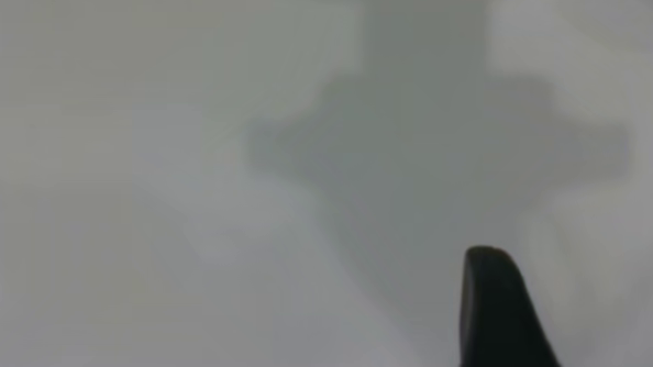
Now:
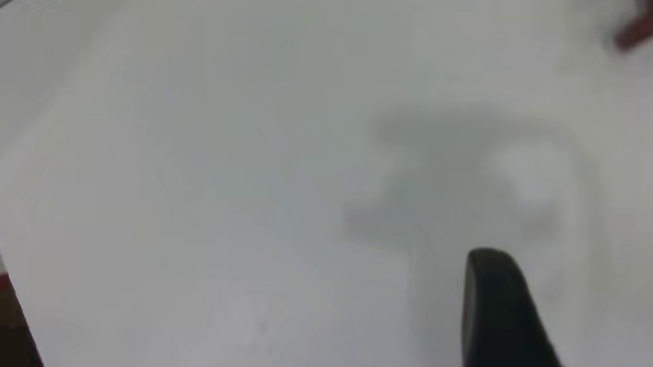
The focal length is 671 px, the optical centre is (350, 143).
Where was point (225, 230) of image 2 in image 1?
[211, 206]
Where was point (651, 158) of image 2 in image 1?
out of view
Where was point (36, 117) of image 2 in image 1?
out of view
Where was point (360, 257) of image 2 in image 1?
[475, 227]
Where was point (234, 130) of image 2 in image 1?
[195, 14]
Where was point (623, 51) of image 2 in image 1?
out of view
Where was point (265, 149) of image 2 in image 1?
[264, 46]
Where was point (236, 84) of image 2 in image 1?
out of view
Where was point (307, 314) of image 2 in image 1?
[385, 333]
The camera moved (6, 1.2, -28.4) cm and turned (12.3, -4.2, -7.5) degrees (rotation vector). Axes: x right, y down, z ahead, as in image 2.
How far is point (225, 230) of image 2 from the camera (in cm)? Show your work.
Match in image 1: (211, 206)
Lens distortion: small
With the camera's turn undone = (211, 206) rotated by (-12.3, 4.2, 7.5) degrees = (240, 338)
Disparity in y = 338 − 230 = 108 px
Pixels from centre = 338 − 143 = 195 px
Depth = (focal length × move down − pixels from centre × move ahead) ÷ disparity = (671 × 1.2 − 195 × (-28.4)) ÷ 108 = (805.2 − (-5538)) ÷ 108 = 6343.2 ÷ 108 = 58.7 cm
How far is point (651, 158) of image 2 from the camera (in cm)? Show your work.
Match in image 1: out of view, so can't triangulate
Depth by eye ≈ 51.7 cm
